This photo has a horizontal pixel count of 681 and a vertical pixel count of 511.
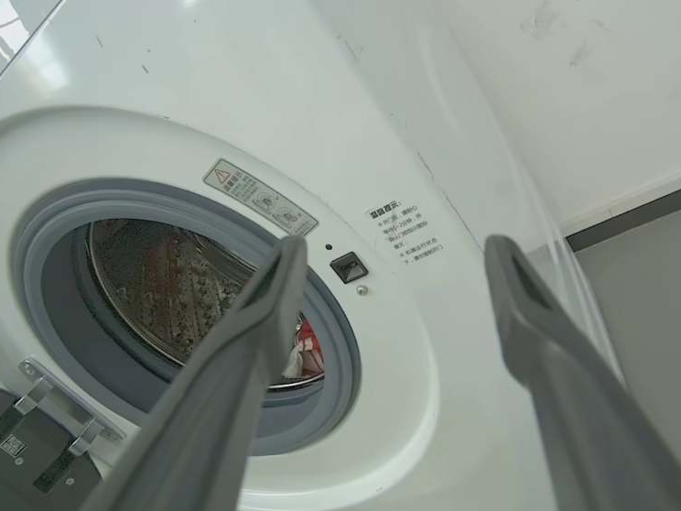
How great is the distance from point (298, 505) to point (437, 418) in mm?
256

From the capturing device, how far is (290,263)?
0.103 meters

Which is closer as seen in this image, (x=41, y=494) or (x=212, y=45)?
(x=212, y=45)

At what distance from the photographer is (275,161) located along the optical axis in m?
0.288

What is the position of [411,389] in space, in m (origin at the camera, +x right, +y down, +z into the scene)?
(0.065, 0.120, 0.410)

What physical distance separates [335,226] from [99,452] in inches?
17.93

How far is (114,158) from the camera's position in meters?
0.345

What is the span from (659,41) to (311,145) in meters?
0.744

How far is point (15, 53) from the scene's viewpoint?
0.969ft

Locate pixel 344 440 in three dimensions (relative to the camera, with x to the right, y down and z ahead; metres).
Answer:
(0.005, 0.193, 0.486)

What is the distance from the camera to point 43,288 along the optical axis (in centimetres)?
46.2

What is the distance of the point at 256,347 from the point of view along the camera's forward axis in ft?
0.281

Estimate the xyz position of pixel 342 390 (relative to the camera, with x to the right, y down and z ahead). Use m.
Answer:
(0.003, 0.125, 0.432)

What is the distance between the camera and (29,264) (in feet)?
1.427

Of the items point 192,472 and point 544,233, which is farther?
point 544,233

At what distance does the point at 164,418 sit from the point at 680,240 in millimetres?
952

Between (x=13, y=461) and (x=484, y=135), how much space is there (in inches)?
24.67

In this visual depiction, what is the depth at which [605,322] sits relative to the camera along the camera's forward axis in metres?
0.750

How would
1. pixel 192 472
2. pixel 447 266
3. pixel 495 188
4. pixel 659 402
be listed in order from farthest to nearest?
pixel 659 402 > pixel 495 188 > pixel 447 266 > pixel 192 472

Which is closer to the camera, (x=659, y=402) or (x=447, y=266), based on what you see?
(x=447, y=266)

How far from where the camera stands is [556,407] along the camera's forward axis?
0.073 m

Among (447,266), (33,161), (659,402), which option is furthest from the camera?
(659,402)

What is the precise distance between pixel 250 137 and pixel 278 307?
0.213 m
